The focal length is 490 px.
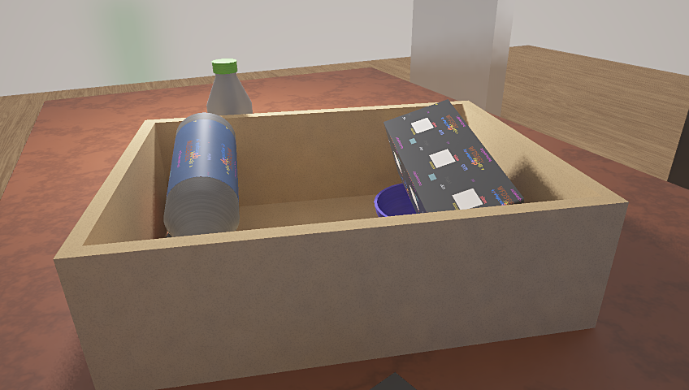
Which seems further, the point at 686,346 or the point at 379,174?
the point at 379,174

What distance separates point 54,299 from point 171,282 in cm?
21.3

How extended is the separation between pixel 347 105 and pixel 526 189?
25.14 inches

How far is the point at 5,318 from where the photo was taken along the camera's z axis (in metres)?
0.435

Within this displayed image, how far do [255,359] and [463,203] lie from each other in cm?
20.2

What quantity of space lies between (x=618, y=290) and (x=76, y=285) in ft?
1.503

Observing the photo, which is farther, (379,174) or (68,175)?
(68,175)

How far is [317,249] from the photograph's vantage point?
0.332 meters

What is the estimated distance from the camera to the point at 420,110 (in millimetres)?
517

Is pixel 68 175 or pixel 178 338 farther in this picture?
pixel 68 175

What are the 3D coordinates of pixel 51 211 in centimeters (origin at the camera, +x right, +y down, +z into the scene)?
(-37.6, 2.1, 62.3)

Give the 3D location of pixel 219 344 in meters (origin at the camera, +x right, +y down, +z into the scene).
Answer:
(-0.091, 0.109, 0.353)

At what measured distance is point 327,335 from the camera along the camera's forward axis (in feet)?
1.203

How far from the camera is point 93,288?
31.6 centimetres

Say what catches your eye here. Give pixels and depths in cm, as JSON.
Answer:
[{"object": "bottle", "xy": [203, 178], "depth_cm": 41.1}]

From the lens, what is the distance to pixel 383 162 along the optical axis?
631 mm

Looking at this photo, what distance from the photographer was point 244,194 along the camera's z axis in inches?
24.27

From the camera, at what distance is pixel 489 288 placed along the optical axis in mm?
375
